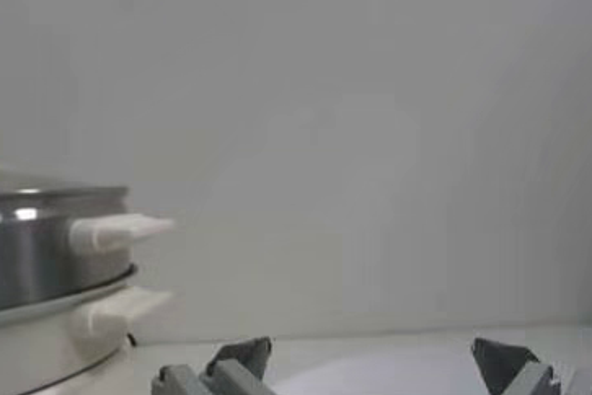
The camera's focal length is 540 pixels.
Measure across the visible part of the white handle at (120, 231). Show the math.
Physical size ≈ 7.9 cm
Edges: (71, 238), (172, 225)
Size in pixels = √((172 − 71)² + (238 − 225)²) = 102 px
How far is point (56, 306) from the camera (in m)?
0.353
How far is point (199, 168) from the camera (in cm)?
72.4
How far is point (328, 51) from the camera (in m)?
0.709
